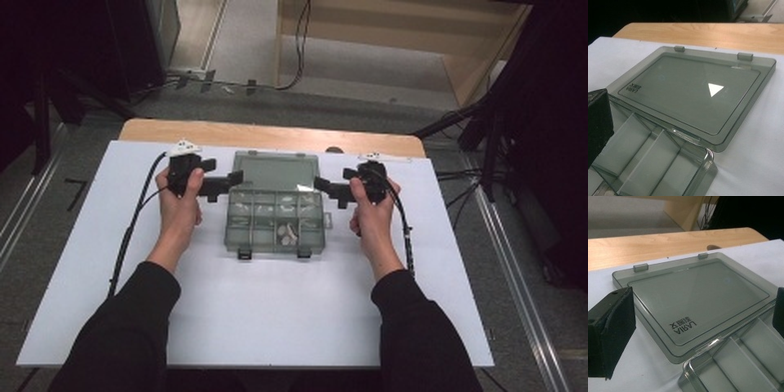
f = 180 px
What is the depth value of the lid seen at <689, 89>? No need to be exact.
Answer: 244 millimeters, roughly.
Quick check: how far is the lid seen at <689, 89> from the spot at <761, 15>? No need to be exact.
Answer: Approximately 1630 millimeters.
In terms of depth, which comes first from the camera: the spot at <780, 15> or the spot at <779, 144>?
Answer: The spot at <779, 144> sits closer.
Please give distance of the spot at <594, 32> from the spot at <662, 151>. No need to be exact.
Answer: Roughly 985 millimeters in a straight line.
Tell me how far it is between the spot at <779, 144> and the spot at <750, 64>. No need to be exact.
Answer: 109 millimeters or so.
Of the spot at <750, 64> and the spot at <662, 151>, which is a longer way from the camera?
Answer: The spot at <750, 64> sits farther back.
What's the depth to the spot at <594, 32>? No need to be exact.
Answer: Roughly 937 millimeters.
